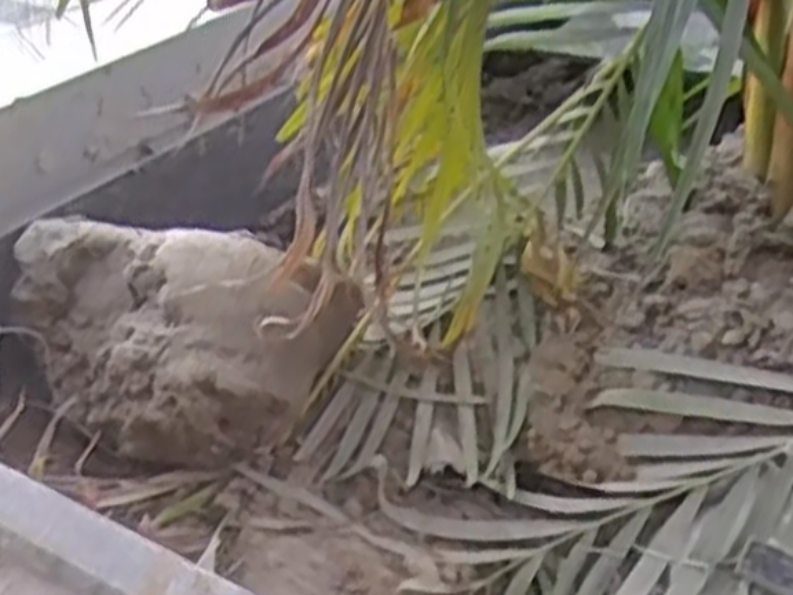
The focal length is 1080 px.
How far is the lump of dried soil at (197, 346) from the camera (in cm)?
69.9
